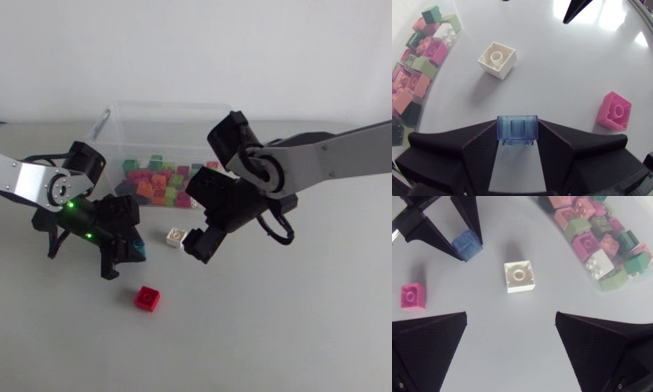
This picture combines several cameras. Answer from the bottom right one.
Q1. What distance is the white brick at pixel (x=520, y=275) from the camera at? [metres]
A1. ~0.167 m.

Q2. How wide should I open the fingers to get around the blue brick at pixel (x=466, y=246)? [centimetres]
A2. ~3.1 cm.

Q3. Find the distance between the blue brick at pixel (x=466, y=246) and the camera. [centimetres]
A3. ~17.1 cm.

